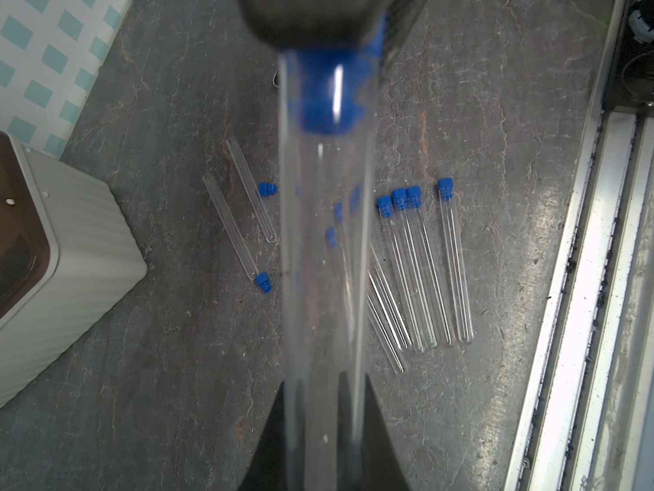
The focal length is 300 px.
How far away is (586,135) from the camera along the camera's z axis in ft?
1.02

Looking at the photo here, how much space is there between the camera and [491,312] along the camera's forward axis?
305mm

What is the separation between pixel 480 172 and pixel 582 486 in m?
0.28

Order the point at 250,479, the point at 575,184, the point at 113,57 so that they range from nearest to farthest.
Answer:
the point at 250,479
the point at 575,184
the point at 113,57

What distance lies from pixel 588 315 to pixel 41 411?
0.66 meters

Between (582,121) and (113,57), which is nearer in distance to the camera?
(582,121)

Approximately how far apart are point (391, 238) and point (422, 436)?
188 mm

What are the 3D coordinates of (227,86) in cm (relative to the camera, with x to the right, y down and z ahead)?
(-14.6, -21.7, 42.0)

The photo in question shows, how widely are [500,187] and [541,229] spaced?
55 millimetres

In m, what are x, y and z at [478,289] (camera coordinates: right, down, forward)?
(0.155, 0.041, 0.310)

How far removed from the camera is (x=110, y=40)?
503 millimetres

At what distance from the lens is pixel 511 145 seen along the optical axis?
32.4 centimetres

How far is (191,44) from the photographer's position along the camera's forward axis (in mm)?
449

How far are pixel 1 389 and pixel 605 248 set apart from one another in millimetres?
702

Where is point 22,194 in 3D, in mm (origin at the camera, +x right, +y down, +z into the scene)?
(-298, -47, 280)

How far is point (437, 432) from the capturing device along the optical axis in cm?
29.9

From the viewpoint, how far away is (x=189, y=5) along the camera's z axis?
464 mm

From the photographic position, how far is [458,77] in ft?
1.14

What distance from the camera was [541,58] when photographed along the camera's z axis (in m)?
0.33

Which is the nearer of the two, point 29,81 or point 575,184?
point 575,184

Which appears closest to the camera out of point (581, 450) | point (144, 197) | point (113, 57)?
point (581, 450)

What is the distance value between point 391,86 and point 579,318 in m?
0.30

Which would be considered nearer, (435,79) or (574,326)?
(574,326)
